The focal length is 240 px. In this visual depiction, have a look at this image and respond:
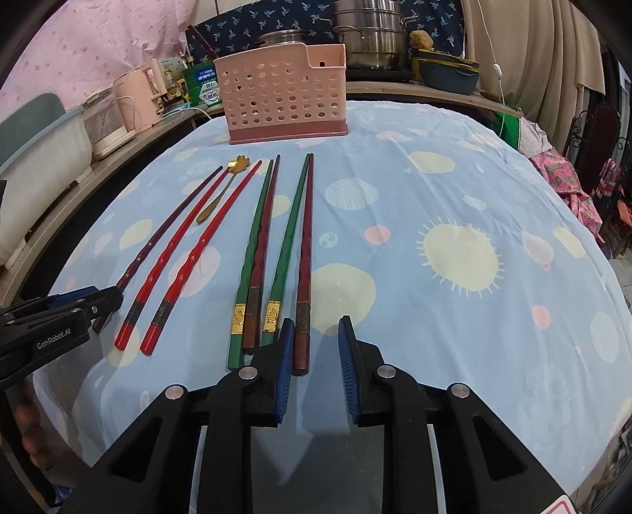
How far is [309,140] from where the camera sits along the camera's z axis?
29.7cm

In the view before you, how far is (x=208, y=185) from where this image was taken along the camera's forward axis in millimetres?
251

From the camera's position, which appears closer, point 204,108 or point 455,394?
point 455,394

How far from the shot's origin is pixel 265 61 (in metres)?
0.234

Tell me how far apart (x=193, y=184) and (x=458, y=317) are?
301 mm

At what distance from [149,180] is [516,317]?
46.5 cm

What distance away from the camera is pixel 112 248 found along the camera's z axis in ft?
0.659

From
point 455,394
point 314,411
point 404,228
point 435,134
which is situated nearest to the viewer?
point 455,394

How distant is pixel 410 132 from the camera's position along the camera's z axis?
308 millimetres

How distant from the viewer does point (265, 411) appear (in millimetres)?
62

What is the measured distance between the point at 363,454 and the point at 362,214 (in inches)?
6.32

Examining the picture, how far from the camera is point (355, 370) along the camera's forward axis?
3.08 inches

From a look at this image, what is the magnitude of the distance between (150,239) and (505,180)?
38.8cm

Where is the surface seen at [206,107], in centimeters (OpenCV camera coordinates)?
(-36.9, -52.6, 62.7)

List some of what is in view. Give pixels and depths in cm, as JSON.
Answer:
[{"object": "cloth", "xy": [474, 245], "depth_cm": 15.3}, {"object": "pink perforated holder", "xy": [283, 99], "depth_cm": 27.8}, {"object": "gold spoon", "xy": [221, 194], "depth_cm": 23.2}]

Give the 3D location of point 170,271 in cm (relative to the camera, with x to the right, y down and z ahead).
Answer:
(-11.5, 0.5, 16.7)

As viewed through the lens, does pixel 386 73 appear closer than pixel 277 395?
No

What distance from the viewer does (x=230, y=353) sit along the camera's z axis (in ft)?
0.382
